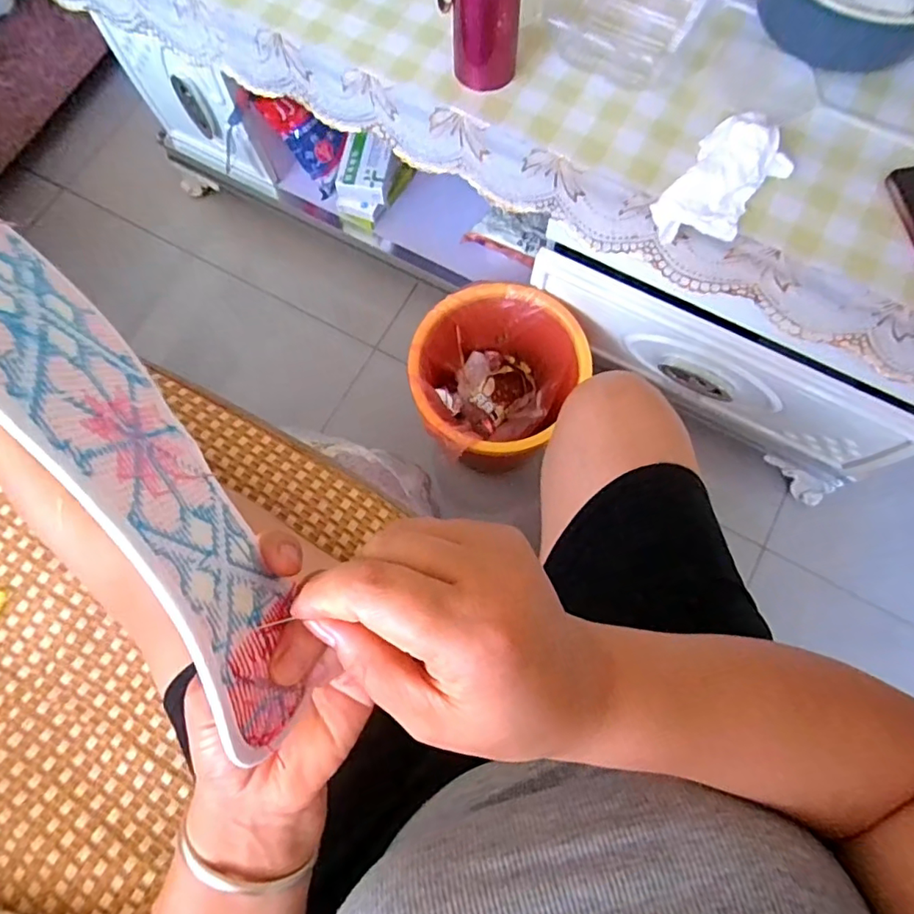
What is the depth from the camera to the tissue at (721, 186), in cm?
53.3
